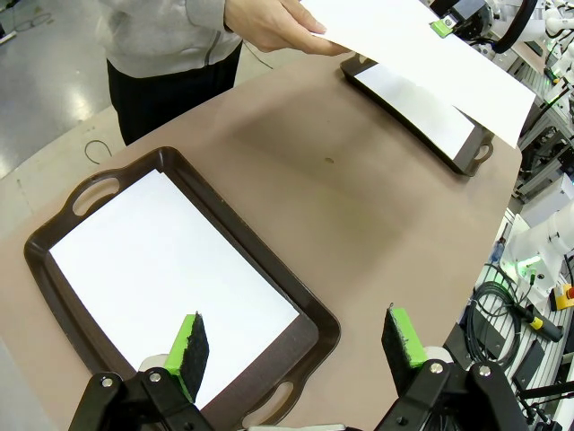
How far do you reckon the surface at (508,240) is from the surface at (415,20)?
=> 0.710 m
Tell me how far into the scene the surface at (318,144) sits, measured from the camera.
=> 0.582 m
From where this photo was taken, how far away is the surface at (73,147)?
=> 1.412 m
